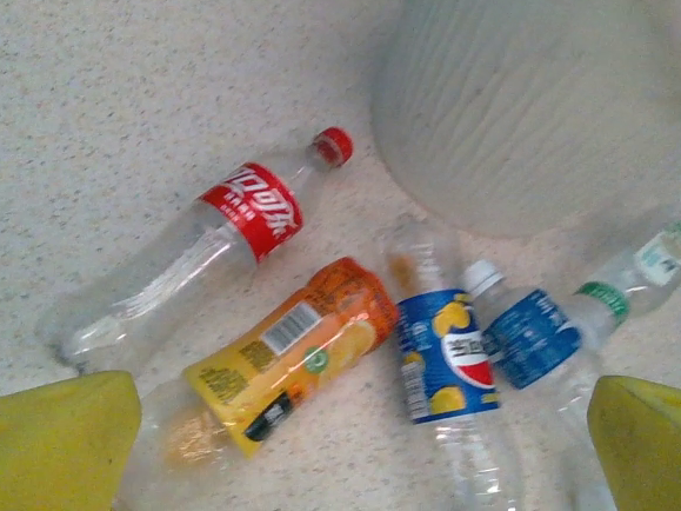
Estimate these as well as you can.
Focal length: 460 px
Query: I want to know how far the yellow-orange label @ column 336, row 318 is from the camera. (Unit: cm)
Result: Around 27.2 cm.
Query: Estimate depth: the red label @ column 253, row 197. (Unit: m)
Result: 0.294 m from the camera.
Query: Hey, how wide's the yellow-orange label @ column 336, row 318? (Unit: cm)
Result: Maybe 5.1 cm.
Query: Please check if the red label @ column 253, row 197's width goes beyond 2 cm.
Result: yes
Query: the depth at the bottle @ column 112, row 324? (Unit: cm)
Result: About 25.9 cm from the camera.
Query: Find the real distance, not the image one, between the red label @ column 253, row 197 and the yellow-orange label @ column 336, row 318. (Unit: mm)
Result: Best guess: 94 mm.
